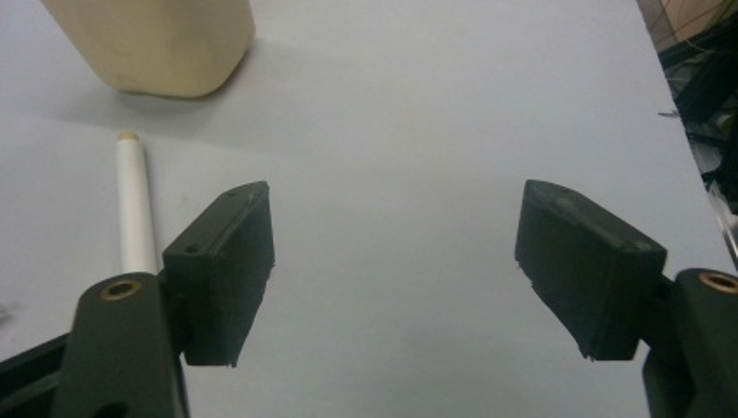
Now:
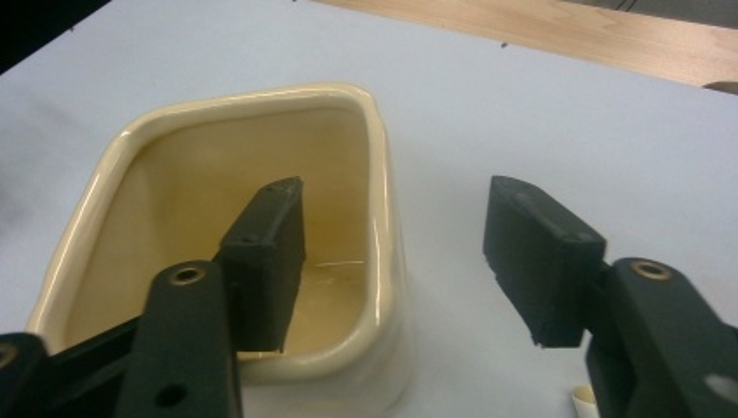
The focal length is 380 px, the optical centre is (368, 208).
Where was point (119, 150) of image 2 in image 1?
out of view
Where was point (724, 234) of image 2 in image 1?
[267, 47]
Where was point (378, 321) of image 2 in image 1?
moved
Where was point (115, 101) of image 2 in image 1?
out of view
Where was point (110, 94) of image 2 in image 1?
out of view
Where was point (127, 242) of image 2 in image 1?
out of view
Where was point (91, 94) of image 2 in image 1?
out of view
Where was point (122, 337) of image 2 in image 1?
on the gripper
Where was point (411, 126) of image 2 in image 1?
[56, 28]
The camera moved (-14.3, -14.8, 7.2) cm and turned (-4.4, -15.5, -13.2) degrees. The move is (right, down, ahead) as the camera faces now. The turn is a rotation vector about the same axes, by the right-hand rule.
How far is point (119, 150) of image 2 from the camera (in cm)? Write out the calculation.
Same point in image 1: out of view, so can't triangulate
Depth by eye: about 11.0 cm
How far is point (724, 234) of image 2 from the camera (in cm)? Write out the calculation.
Same point in image 1: (267, 47)
Lens distortion: small
Corrected for the turn = (267, 47) rotated by (4.4, 15.5, 13.2) degrees = (413, 8)
Parallax in x = 413 - 724 = -311 px
Pixels from centre = 413 - 368 = 45 px
Depth = (focal length * move right - pixels from centre * move ahead) / parallax = (380 * (-14.3) - 45 * 7.2) / (-311) = (-5434 - 324) / (-311) = -5758 / (-311) = 18.5 cm
